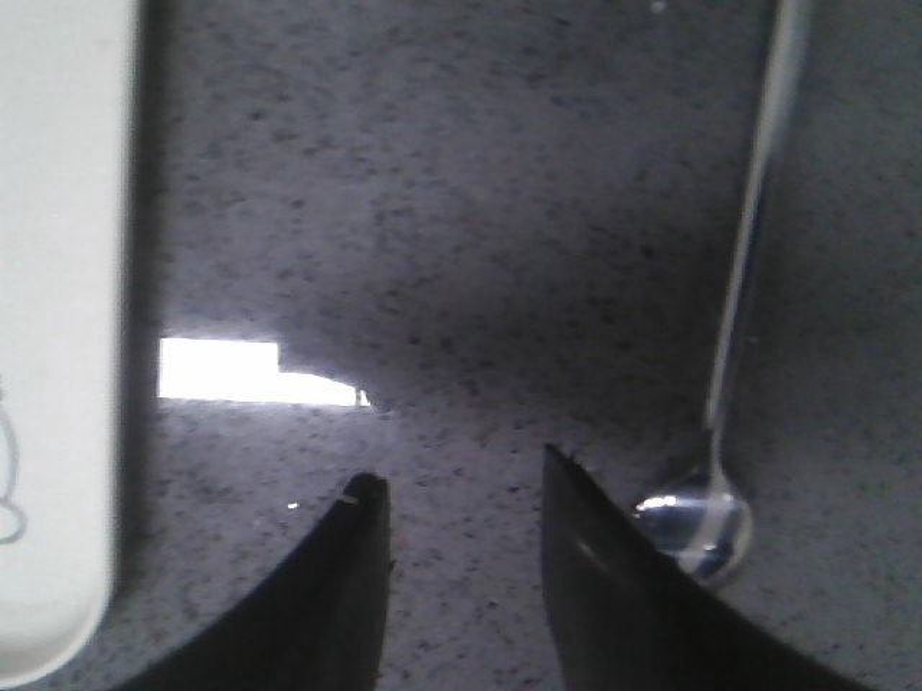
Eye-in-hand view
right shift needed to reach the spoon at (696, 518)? yes
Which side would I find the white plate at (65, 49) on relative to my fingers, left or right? left
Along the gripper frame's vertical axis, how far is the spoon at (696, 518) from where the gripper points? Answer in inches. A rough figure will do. 2 inches down
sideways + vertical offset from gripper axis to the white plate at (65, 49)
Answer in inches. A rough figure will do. 4 inches left / 3 inches up
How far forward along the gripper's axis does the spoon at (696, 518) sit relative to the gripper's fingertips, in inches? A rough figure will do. 3 inches
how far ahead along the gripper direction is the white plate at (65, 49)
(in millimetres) 93 millimetres
